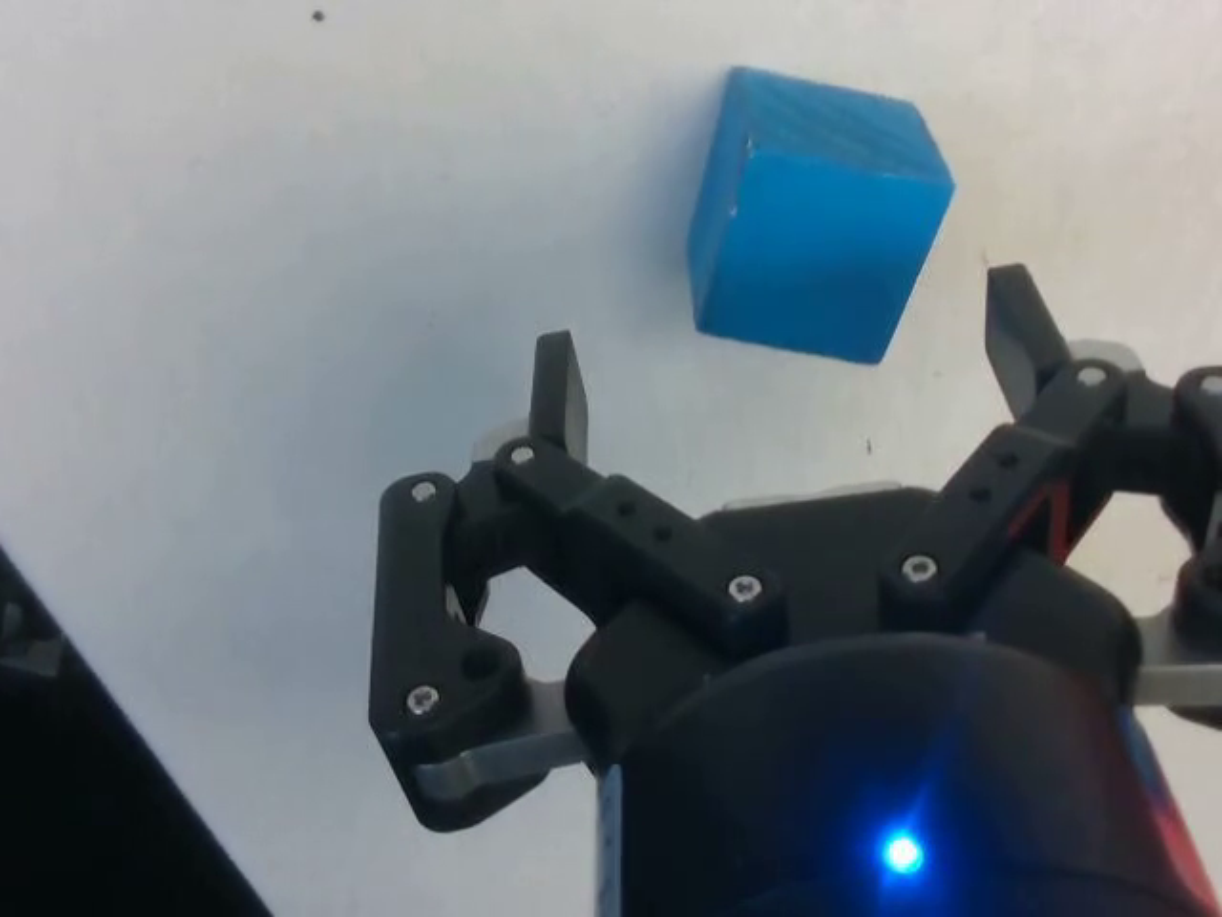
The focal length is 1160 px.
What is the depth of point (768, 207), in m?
0.267
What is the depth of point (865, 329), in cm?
28.8
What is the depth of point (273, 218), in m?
0.323
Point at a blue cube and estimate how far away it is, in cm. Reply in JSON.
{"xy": [820, 214], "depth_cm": 26.7}
